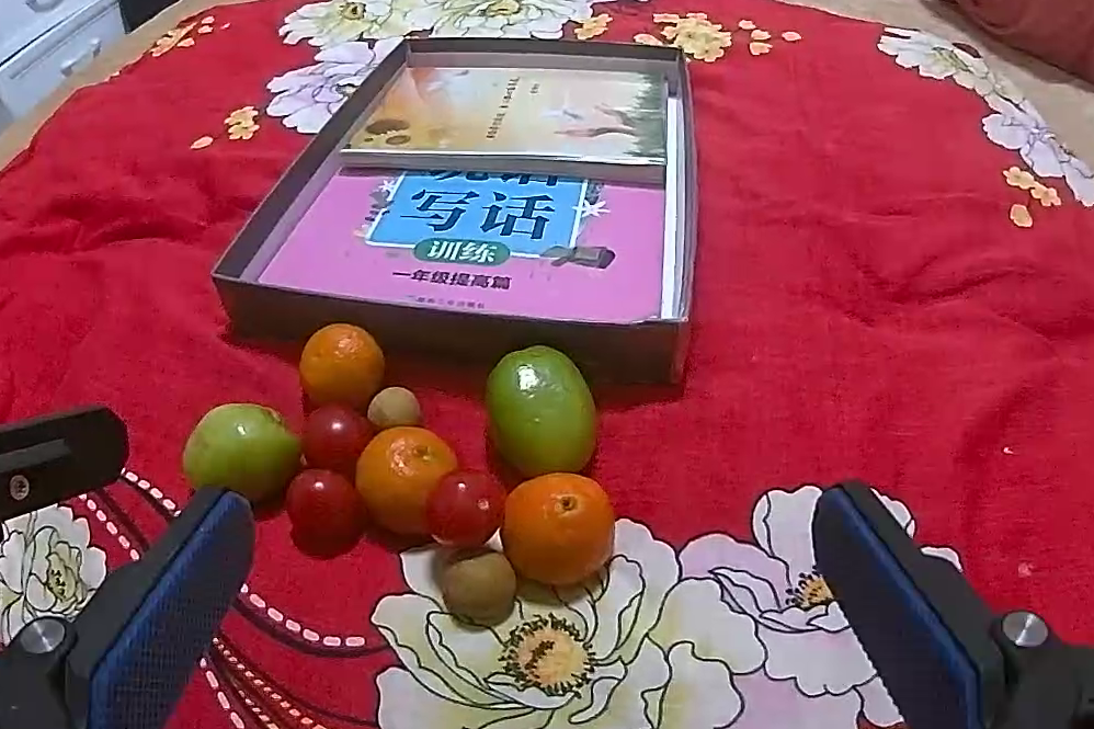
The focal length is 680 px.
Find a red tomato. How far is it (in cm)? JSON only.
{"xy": [463, 513], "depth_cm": 21.8}
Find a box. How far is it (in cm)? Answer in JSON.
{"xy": [645, 350], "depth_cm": 27.7}
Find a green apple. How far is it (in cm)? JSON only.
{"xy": [243, 448], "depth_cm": 24.6}
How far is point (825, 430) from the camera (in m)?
0.256
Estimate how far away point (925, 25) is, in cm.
61.2
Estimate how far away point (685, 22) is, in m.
0.564
